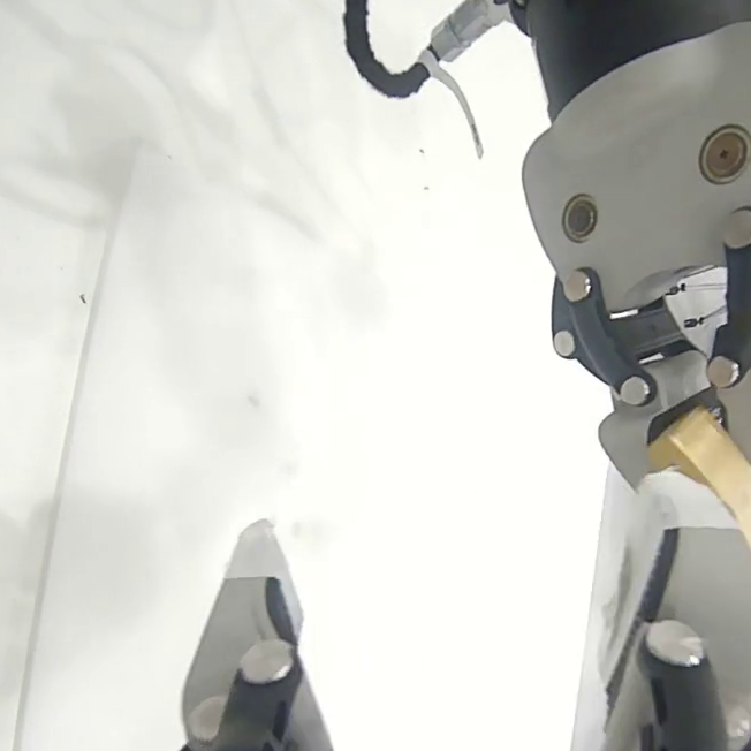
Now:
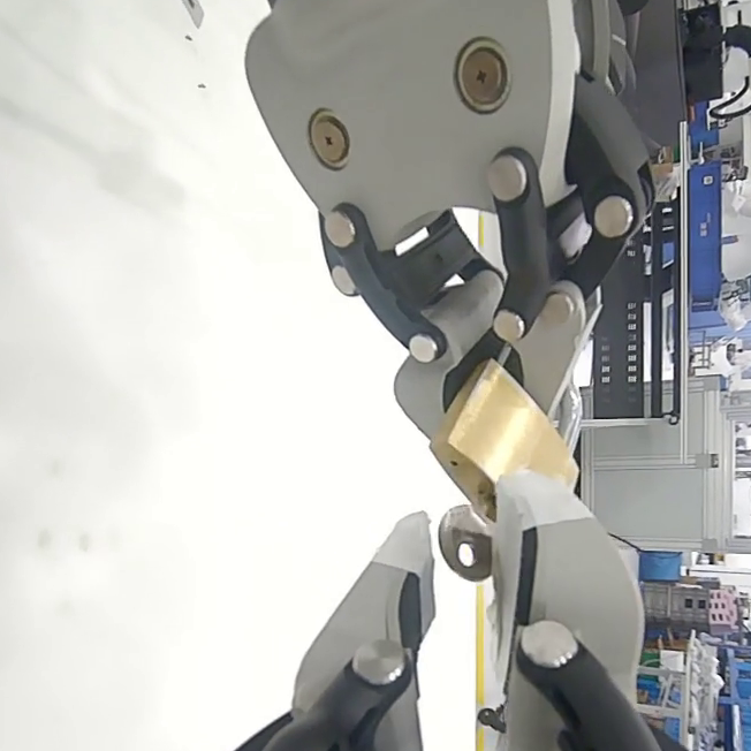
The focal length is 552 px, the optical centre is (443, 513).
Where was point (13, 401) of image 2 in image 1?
[269, 415]
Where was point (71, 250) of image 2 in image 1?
[323, 308]
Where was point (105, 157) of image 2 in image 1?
[354, 240]
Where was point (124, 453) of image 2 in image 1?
[333, 466]
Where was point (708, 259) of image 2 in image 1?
out of view
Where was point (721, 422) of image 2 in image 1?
out of view
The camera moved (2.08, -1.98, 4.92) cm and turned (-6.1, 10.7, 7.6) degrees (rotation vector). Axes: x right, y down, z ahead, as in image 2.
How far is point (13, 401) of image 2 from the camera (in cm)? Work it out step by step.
Match in image 1: (269, 415)
Lens distortion: too large to triangulate
Depth ≈ 20.7 cm
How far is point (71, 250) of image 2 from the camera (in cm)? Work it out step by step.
Match in image 1: (323, 308)
Lens distortion: too large to triangulate
Depth ≈ 22.5 cm
